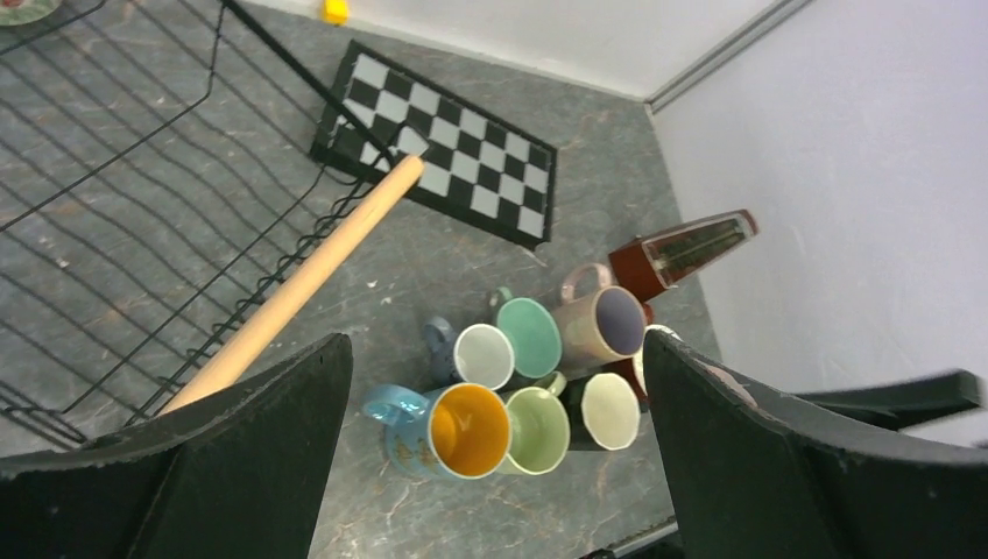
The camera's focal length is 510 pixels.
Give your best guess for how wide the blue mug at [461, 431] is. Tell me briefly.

Edge to edge, the blue mug at [461, 431] spans 77 mm.

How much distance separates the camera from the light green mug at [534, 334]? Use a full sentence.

The z-distance from the camera to the light green mug at [534, 334] is 620 mm.

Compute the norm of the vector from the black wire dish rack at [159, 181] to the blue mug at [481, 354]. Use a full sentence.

The blue mug at [481, 354] lies at a distance from the black wire dish rack at [159, 181] of about 356 mm.

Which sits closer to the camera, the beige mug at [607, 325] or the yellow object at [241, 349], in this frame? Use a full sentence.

Between the beige mug at [607, 325] and the yellow object at [241, 349], the one more in the foreground is the yellow object.

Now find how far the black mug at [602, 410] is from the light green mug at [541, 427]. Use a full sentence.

The direct distance between the light green mug at [541, 427] and the black mug at [602, 410] works out to 72 mm.

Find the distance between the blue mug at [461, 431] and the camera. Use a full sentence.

The blue mug at [461, 431] lies at roughly 524 mm from the camera.

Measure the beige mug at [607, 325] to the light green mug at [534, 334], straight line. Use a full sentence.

Measured in 3D, the distance from the beige mug at [607, 325] to the light green mug at [534, 334] is 94 mm.

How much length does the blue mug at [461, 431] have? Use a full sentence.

At full length, the blue mug at [461, 431] measures close to 124 mm.

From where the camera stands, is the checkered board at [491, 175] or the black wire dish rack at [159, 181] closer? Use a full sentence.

Looking at the checkered board at [491, 175] and the black wire dish rack at [159, 181], what sits nearer the lens is the black wire dish rack.

